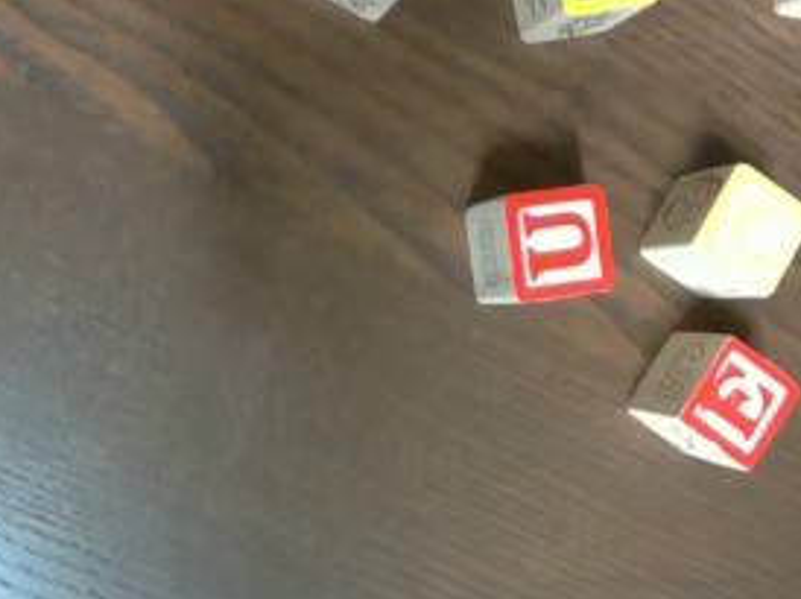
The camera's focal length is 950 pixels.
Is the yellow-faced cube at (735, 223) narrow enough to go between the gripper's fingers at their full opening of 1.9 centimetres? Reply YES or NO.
NO
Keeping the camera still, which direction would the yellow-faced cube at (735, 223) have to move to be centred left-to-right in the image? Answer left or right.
left
